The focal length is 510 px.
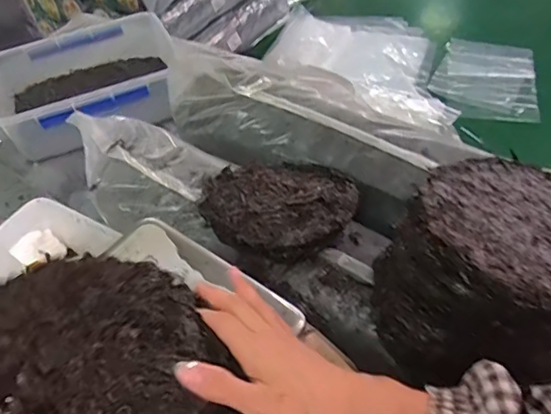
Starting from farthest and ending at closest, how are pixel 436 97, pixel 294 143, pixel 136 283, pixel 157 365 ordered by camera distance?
pixel 436 97 → pixel 294 143 → pixel 136 283 → pixel 157 365

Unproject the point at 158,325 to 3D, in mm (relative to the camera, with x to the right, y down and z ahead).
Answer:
(-92, 93, 402)

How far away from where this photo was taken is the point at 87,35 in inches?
51.09

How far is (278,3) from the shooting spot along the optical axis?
2366 mm

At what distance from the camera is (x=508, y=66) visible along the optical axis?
7.210ft

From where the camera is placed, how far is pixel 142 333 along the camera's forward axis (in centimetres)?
39.4

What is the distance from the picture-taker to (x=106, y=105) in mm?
1124

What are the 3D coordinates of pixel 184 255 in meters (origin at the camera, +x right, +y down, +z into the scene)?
(-0.097, 0.052, 0.547)

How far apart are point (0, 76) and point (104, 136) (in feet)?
1.977

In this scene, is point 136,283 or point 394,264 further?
point 394,264

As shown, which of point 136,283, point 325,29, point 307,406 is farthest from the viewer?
point 325,29

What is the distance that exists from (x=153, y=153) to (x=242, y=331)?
0.481 meters

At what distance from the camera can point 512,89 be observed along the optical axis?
6.836 feet

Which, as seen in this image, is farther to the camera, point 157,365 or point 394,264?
point 394,264

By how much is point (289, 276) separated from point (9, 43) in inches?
51.58

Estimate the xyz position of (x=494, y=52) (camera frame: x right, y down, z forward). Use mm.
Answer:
(961, -679, 2240)

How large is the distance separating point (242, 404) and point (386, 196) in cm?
44.7

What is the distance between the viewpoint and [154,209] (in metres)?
0.763

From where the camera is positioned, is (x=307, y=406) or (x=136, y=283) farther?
(x=136, y=283)

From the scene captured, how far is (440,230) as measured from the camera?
1.618 ft

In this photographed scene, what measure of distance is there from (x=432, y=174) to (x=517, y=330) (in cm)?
18.3

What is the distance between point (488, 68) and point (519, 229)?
1.945m

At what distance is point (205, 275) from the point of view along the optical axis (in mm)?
527
